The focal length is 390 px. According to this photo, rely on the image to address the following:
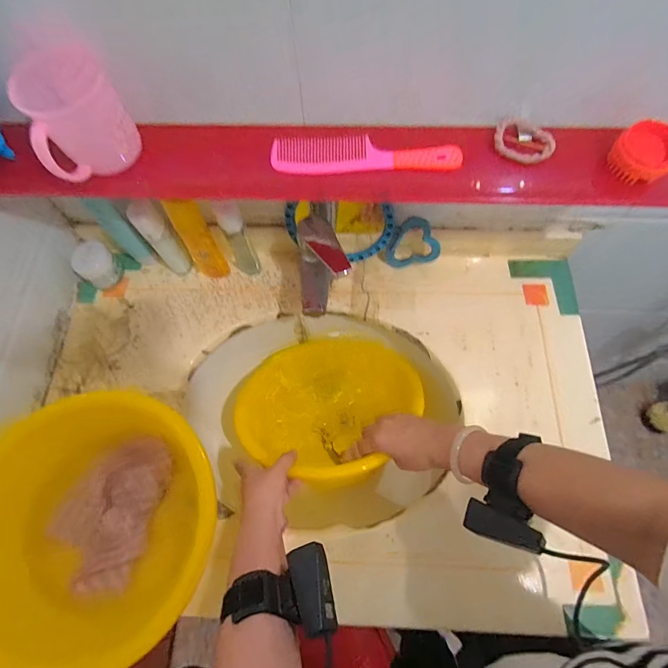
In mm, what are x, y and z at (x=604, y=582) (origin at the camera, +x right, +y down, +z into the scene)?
(330, 302, 473)

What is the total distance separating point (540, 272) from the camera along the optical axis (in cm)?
62.2

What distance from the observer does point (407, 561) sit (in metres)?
0.479

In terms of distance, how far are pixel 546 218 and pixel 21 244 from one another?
2.490 feet

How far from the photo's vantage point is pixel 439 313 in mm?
611

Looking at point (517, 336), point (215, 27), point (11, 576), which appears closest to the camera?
point (215, 27)

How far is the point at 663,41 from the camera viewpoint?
378mm

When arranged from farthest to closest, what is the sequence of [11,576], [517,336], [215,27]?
[517,336], [11,576], [215,27]

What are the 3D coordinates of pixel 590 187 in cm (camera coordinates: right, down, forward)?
(27.5, -15.7, 41.7)

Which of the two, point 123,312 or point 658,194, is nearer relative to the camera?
point 658,194

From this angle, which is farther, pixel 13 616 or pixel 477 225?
pixel 477 225

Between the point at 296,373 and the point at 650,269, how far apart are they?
0.744m

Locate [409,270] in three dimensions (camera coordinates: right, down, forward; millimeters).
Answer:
(123, -104, 638)

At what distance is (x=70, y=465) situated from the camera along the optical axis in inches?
19.39

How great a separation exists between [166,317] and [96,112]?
0.303m

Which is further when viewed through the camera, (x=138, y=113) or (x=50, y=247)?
(x=50, y=247)

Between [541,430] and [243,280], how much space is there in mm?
501

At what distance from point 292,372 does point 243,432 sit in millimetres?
167

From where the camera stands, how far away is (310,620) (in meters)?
0.324

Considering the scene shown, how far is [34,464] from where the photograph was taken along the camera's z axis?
0.469 metres

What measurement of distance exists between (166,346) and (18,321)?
0.193 metres

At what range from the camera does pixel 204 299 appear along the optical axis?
0.624 m

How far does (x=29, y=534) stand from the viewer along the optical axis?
45.7 centimetres
